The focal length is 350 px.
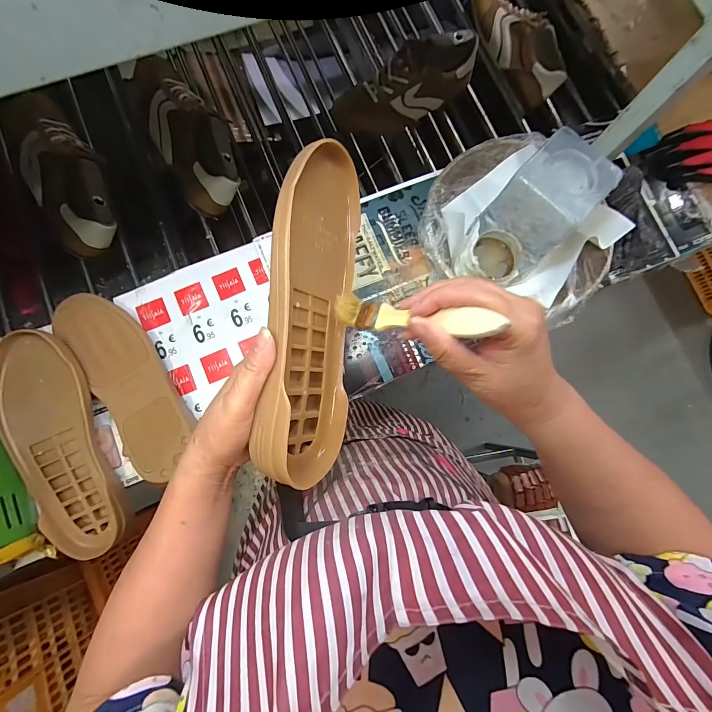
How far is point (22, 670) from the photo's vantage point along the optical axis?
0.615 m

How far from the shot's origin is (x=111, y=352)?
46.7 centimetres

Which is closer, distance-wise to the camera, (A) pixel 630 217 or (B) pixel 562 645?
(B) pixel 562 645

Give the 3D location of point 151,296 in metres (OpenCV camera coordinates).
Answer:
(-0.299, -0.087, 0.506)

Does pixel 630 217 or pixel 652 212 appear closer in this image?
pixel 630 217

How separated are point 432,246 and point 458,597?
1.334 ft

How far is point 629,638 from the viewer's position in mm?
160

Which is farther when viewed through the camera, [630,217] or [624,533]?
[630,217]

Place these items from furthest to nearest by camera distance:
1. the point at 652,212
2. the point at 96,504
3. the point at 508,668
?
the point at 652,212 > the point at 96,504 > the point at 508,668

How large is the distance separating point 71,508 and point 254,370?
40.0 centimetres

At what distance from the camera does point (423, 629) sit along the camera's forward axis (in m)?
0.191

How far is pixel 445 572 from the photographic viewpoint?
24.6 cm

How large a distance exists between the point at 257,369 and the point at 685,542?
343 mm

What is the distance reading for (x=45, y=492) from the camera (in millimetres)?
435

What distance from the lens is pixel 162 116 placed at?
53.7 cm

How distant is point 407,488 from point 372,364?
0.742 feet

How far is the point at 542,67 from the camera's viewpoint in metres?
0.602

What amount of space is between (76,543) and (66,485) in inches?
2.88

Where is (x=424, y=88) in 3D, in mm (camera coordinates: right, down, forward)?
(112, -436, 567)

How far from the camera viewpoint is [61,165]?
0.505 metres

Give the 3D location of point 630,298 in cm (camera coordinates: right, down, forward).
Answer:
(101.5, -21.3, 128.4)

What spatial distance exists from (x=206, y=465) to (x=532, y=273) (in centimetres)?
50.3

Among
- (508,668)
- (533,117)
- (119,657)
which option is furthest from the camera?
(533,117)
